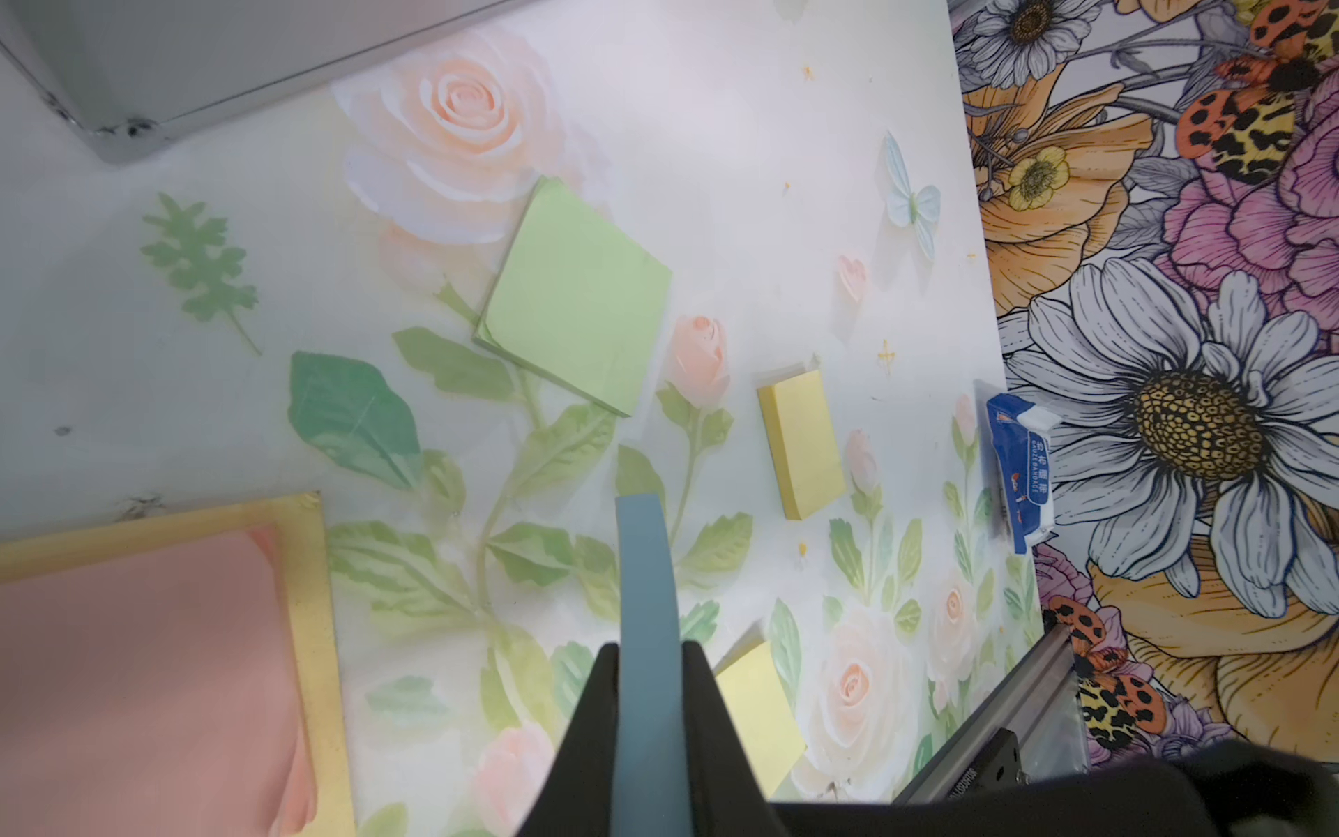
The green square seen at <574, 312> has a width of 0.079 m.
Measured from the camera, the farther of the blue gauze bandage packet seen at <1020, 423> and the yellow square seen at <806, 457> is the blue gauze bandage packet.
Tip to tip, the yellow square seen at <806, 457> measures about 0.077 m.
